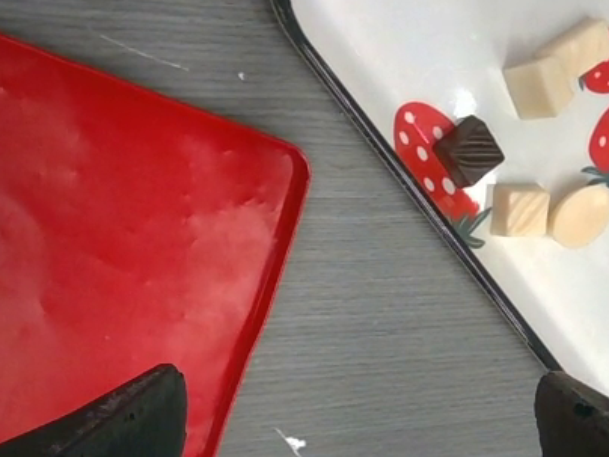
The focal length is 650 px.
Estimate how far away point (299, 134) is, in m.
0.306
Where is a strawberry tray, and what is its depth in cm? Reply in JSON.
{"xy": [410, 11], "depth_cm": 30.0}
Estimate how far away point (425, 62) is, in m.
0.309
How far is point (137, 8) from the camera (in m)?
0.272
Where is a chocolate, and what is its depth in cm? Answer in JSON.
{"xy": [469, 153], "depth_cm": 31.2}
